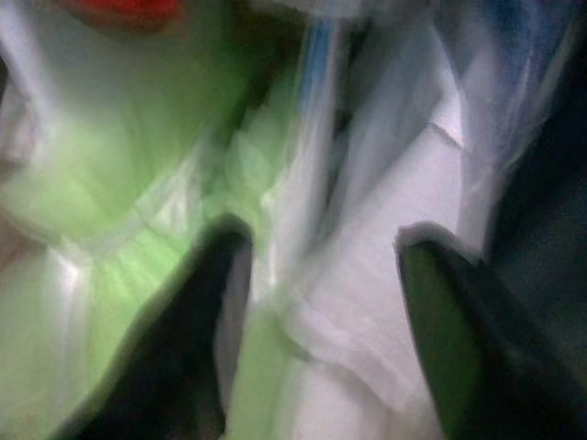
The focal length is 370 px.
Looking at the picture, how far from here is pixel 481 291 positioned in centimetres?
6.7

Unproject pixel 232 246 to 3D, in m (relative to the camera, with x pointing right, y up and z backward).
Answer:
(-0.013, -0.007, -0.079)

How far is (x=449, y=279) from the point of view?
7.2 cm

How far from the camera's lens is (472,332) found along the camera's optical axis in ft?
0.206

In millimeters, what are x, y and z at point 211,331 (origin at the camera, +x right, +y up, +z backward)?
(-14, -19, -61)

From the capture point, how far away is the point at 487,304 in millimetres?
64

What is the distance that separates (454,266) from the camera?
74 millimetres

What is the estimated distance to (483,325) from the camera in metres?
0.062

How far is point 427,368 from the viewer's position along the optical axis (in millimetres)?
85

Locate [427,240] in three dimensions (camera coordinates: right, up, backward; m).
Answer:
(0.031, -0.006, -0.086)

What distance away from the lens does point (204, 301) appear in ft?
0.216

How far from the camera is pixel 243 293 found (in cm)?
8.9
